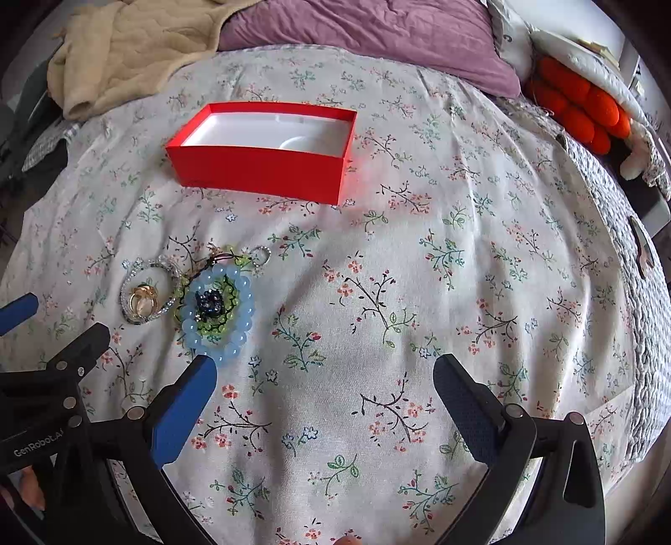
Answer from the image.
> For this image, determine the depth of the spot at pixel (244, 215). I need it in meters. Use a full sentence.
From where the picture was taken, the spot at pixel (244, 215) is about 0.223 m away.
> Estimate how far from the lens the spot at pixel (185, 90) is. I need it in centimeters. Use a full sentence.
From where the picture was taken, the spot at pixel (185, 90) is about 32.0 cm away.
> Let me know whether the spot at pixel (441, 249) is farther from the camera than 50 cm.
No.
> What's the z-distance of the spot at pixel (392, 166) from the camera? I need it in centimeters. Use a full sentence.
The distance from the camera to the spot at pixel (392, 166) is 26.6 cm.
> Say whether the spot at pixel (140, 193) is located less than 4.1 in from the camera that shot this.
No.
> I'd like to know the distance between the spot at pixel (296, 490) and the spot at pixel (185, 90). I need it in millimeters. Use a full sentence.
As the crow flies, the spot at pixel (296, 490) to the spot at pixel (185, 90) is 579 mm.
